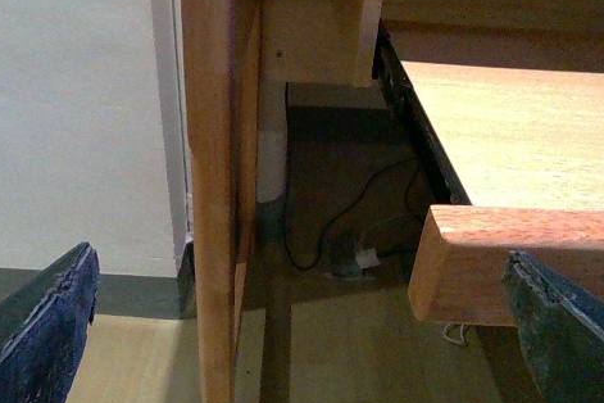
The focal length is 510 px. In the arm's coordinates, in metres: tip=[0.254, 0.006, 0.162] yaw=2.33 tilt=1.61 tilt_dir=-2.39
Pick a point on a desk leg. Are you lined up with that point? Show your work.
Desk leg: pixel (219, 9)
Going straight down, the gripper lands: below the picture
Offset right in the picture ≈ -0.032 m
Offset up in the picture ≈ 0.296 m
Picture right, in the arm's axes = (cos(yaw), sin(yaw)) = (cos(2.33), sin(2.33)) = (-0.688, 0.725)
Picture up, in the arm's axes = (-sin(yaw), cos(yaw)) = (-0.725, -0.688)
Move = offset right × picture right + offset up × picture up = -0.032 × (-0.688, 0.725) + 0.296 × (-0.725, -0.688) = (-0.193, -0.227) m
Target = tip + move = (0.254, 0.006) + (-0.193, -0.227) = (0.061, -0.221) m
Distance to move = √((-0.193)² + (-0.227)²) = 0.298 m
Lined up (within 0.02 m)? 0.298 ≥ 0.02, so no
